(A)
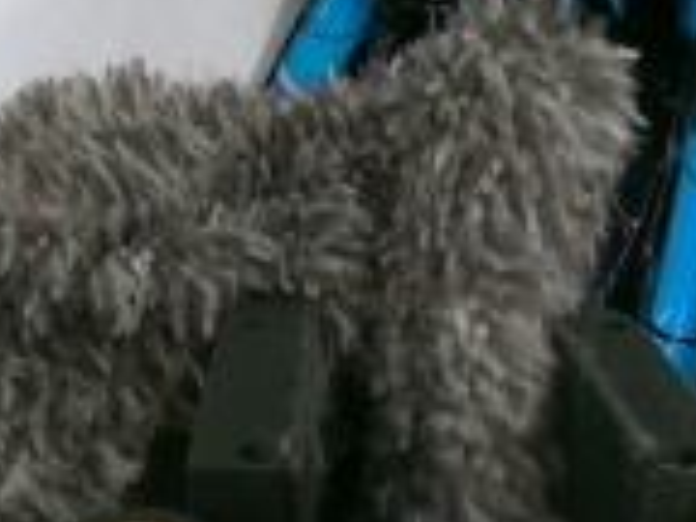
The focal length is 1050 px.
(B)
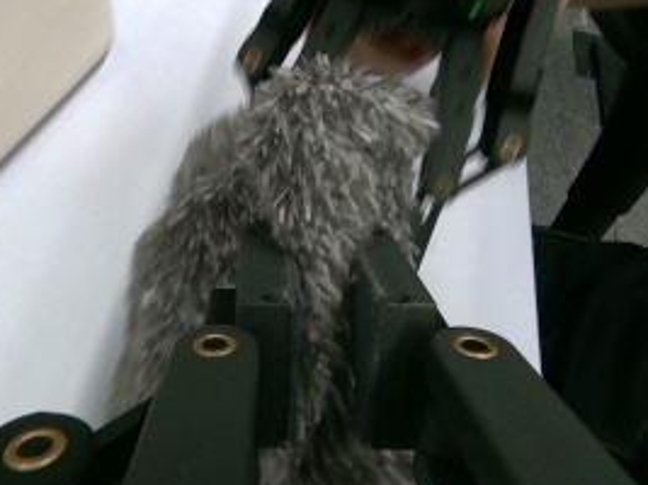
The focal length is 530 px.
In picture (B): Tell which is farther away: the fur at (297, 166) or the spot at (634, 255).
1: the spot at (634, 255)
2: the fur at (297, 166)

1

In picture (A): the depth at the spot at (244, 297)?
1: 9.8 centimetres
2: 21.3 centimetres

1

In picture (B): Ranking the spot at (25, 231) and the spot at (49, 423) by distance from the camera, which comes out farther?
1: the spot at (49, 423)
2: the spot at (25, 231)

2

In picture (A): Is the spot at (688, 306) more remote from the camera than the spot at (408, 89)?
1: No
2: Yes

2

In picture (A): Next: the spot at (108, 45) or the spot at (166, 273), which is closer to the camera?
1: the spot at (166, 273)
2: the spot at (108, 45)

1

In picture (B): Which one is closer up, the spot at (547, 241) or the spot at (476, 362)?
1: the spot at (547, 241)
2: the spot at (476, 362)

2

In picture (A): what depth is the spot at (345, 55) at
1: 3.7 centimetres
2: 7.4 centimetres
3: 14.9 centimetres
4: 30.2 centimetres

3

